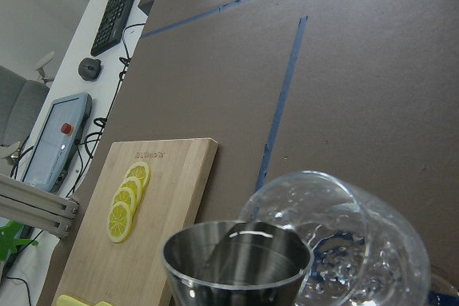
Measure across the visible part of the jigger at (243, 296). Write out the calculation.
Real size: about 4.5 cm
Endpoints: (173, 296), (295, 296)
Size in pixels = 295 - 173 = 122 px
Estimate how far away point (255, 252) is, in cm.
16.7
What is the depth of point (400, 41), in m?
0.379
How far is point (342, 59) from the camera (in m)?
0.419
